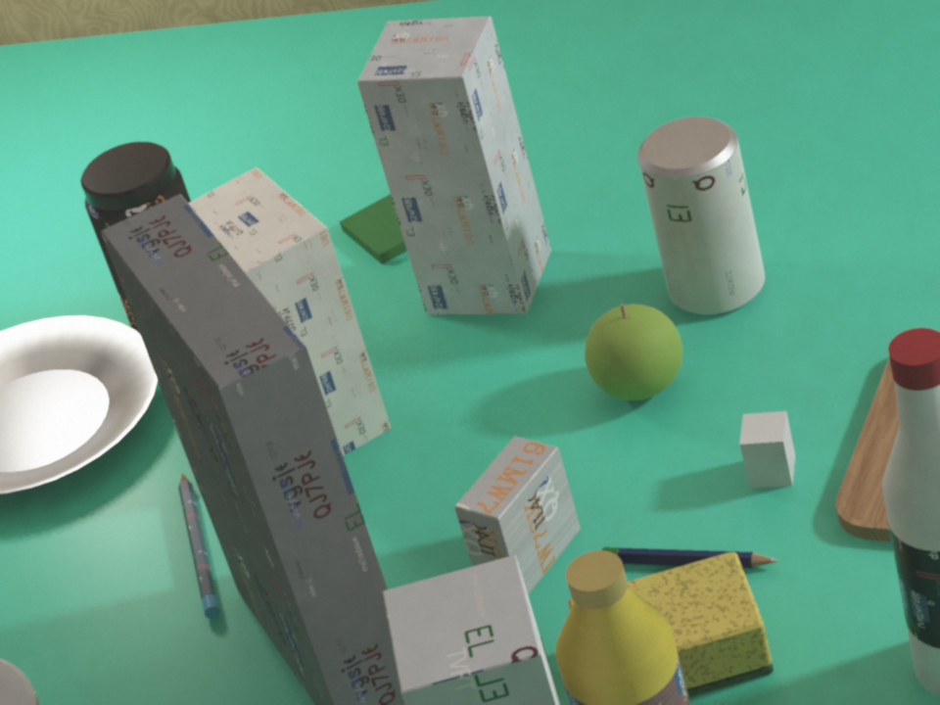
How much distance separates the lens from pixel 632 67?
6.845 feet

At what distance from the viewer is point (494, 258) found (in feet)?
6.063

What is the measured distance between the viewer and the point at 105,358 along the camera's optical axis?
1.927m

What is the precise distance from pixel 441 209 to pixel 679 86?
300 mm

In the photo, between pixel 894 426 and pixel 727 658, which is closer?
pixel 727 658

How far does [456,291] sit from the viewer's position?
73.87 inches

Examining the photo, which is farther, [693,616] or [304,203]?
[304,203]

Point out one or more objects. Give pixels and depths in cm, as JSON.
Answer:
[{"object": "box", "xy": [455, 164], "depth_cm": 180.3}]

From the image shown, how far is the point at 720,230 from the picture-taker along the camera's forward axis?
5.840 feet

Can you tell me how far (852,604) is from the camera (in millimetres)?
1587

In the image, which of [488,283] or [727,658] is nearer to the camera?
[727,658]

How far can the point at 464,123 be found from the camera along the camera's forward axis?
177.9 centimetres

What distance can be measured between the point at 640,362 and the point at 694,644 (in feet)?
0.844

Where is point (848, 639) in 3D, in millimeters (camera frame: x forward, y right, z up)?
(1566, 217, -165)

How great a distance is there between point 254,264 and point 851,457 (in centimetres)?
38.9

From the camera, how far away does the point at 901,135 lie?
6.358 ft

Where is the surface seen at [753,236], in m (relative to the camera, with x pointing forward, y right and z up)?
(1.808, 0.188, 0.077)

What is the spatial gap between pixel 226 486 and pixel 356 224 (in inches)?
18.92
